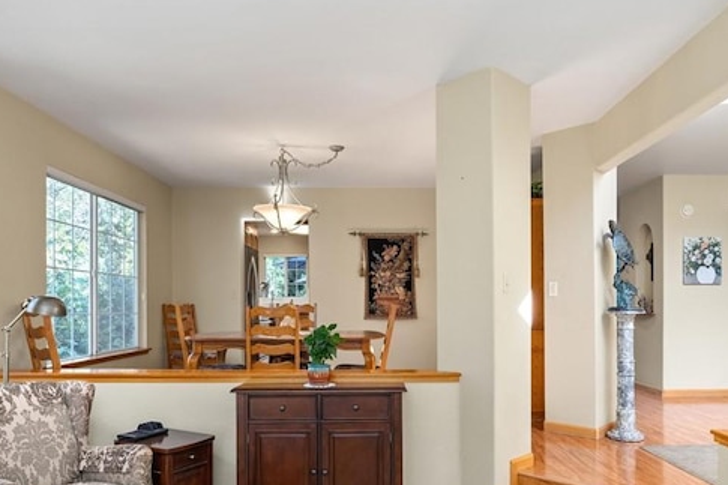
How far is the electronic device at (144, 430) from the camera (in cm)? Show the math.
Opposite edges: (114, 441), (165, 427)
Physical size ≈ 30.1 cm
Size in pixels = √((165 − 114)² + (441 − 427)²) = 53 px
Focal length ≈ 530 px
Depth = focal length × physical size ÷ size in pixels = 530 × 30.1 ÷ 53 = 301.0 cm
